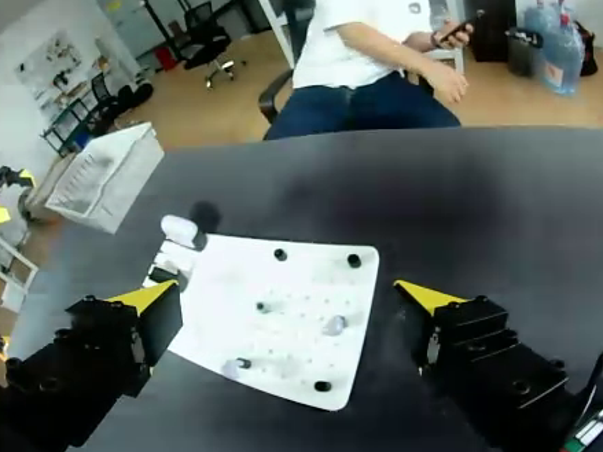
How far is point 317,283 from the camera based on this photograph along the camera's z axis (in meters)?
0.282

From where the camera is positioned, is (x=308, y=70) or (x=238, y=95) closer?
(x=308, y=70)

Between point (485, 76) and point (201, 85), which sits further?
point (201, 85)

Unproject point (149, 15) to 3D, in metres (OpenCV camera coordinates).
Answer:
(-2.498, -3.306, 3.300)

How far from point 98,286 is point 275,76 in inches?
93.90

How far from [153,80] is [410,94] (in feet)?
16.090

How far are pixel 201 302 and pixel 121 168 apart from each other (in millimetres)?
340

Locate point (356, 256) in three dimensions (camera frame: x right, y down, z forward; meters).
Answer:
(0.052, 0.029, 0.272)

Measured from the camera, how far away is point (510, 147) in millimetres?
280

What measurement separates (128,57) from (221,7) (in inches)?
89.60

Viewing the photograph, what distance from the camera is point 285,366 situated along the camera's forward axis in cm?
24.5

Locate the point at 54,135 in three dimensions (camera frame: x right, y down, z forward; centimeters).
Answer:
(-356.1, -114.6, 289.8)

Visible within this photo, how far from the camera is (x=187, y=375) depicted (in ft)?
0.895

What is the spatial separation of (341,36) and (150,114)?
3143mm

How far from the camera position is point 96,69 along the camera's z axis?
3.455 m

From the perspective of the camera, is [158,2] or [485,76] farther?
[158,2]

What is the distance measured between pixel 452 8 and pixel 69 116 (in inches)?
187.22

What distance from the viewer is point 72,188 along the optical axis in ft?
2.028

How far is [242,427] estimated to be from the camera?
0.225 m

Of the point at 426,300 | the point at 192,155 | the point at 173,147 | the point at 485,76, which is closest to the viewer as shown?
the point at 426,300

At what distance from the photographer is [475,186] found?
27.7 centimetres

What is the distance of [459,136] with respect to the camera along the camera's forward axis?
31.9cm

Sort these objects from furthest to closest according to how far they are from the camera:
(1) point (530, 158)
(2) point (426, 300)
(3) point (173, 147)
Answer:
(3) point (173, 147)
(1) point (530, 158)
(2) point (426, 300)
